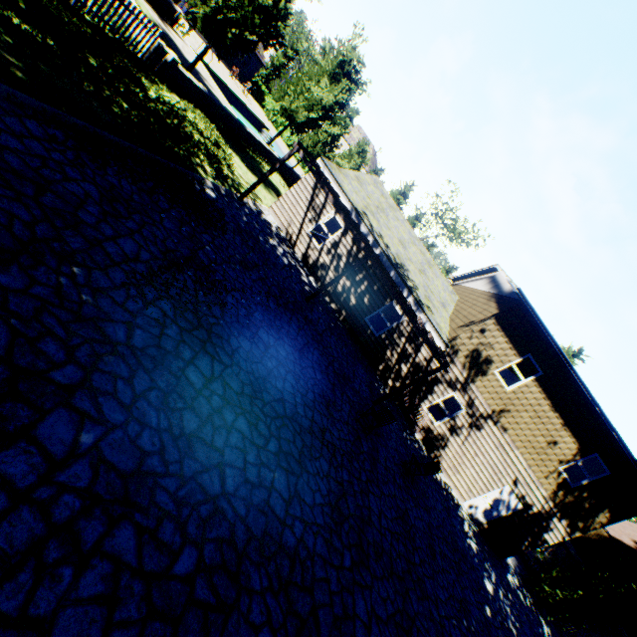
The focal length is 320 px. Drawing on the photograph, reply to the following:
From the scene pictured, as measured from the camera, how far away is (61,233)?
15.2 ft

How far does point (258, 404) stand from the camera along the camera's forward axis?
6.28 meters

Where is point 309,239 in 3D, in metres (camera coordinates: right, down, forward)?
(-0.45, -3.80, 15.28)

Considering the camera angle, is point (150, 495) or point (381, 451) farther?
point (381, 451)

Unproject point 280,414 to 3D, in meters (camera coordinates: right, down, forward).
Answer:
(-0.81, 2.02, 6.71)

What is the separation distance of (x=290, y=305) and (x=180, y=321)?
5328 millimetres

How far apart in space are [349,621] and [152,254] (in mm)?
7215

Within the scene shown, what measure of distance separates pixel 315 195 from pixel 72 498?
14194 millimetres

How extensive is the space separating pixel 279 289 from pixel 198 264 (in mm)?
3731

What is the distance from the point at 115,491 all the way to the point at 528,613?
755 inches

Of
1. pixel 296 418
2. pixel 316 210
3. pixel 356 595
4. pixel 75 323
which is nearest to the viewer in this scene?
pixel 75 323

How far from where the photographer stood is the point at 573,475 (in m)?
16.6

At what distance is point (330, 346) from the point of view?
11.9 meters

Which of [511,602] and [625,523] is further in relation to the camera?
[625,523]

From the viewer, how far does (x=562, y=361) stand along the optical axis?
42.8ft

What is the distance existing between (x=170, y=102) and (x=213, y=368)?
38.6 feet

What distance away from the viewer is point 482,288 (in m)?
20.9

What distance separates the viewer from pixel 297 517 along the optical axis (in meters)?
5.44

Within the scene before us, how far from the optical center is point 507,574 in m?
14.8

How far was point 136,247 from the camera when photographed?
587cm

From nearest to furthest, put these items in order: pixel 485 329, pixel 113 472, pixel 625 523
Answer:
pixel 113 472, pixel 485 329, pixel 625 523

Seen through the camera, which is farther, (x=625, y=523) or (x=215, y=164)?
(x=625, y=523)

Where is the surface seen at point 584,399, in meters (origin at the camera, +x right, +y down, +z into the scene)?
(11.09, 3.38, 13.27)
